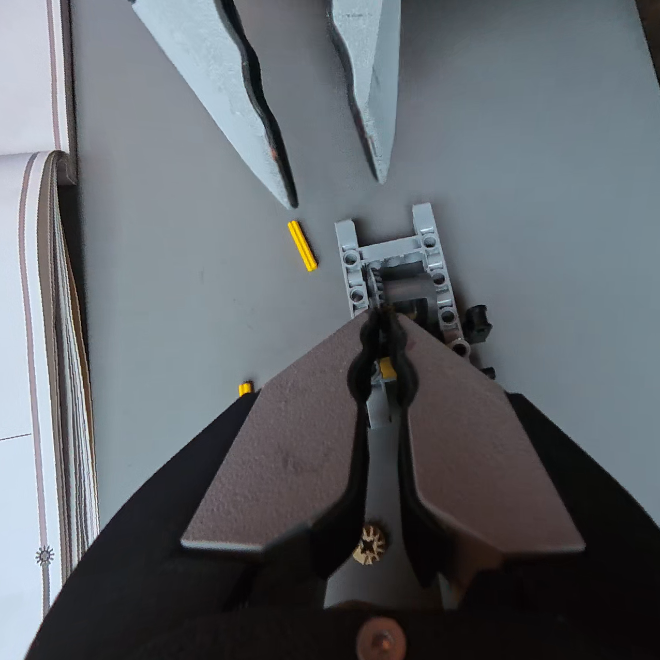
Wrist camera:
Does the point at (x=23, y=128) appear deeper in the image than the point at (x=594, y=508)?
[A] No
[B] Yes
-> [B]
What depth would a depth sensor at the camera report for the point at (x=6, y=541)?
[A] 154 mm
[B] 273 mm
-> [A]
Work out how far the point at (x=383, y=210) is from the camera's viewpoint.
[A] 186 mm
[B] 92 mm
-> [A]
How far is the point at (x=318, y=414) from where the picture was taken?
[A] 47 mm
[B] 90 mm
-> [B]
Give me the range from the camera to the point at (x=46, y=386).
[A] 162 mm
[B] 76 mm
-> [A]
